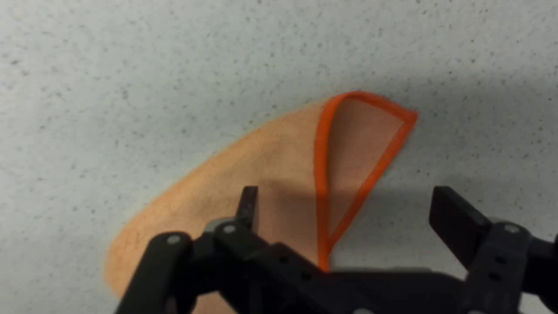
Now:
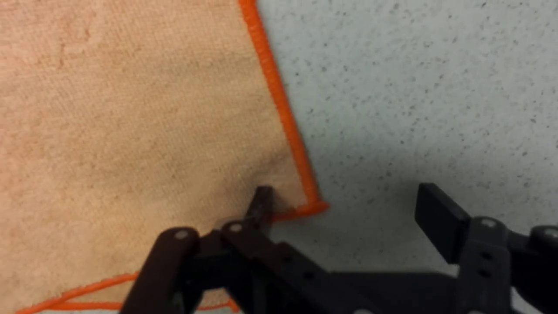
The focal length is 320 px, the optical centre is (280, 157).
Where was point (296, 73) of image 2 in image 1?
[452, 72]
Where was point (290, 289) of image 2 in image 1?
on the gripper
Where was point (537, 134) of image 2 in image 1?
out of view
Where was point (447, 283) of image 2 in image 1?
on the gripper
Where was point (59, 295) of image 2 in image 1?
hidden
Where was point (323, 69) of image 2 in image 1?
[474, 62]
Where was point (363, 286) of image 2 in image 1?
on the gripper
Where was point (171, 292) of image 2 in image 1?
on the gripper
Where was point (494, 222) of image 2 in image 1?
on the gripper
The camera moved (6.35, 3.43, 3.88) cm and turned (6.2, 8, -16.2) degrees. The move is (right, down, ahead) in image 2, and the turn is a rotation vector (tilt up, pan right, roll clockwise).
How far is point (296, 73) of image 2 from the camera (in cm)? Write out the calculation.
In image 1: (452, 72)
Lens distortion: small
Without the rotation = (452, 72) rotated by (-6.2, -8, 16.2) degrees = (407, 153)
Parallax in x = 407 − 296 = 111 px
Pixels from centre = 407 − 280 = 127 px
Depth = (focal length × move right − pixels from centre × move ahead) / parallax = (320 × 6.35 − 127 × 3.88) / 111 = (2032 − 492.76) / 111 = 1539.24 / 111 = 13.9 cm
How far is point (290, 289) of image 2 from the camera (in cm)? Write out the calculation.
In image 1: it moves with the camera, so can't triangulate
Depth ≈ 8.3 cm
